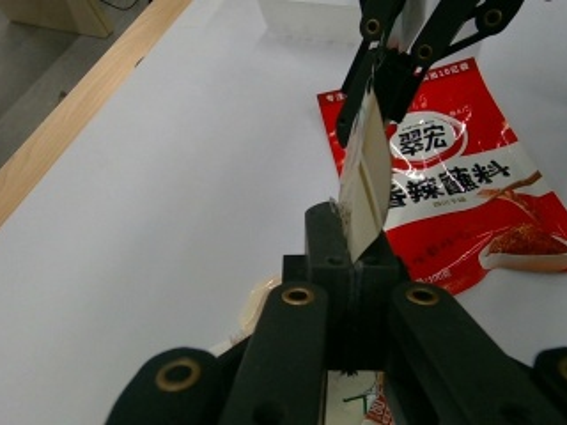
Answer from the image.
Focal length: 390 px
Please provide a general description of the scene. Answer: The photograph shows a white work surface with black mechanical gripper parts at the bottom and at the top. A red and white packet printed with Chinese characters lies on the right, and part of a white container is visible at the top.
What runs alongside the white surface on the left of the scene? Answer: A light wooden edge.
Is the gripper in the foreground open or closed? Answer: The gripper in the foreground is closed on a thin, pale item.
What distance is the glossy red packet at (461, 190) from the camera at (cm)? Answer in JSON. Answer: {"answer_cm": 30.6}
